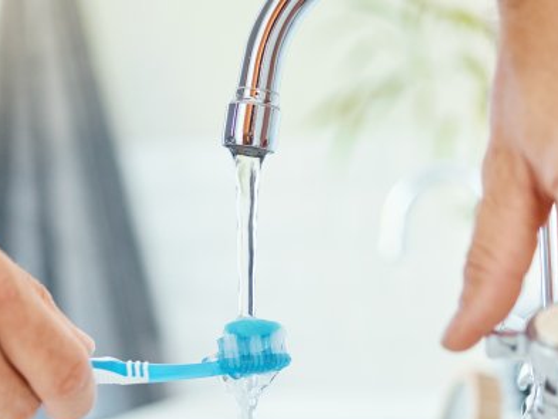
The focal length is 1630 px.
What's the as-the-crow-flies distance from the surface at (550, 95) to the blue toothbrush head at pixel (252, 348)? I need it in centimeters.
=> ~17.3 centimeters.
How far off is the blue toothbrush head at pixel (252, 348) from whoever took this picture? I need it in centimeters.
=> ~69.0 centimeters.
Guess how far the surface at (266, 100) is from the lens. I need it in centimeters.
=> ~66.9 centimeters.
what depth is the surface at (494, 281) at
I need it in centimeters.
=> ~61.7 centimeters.
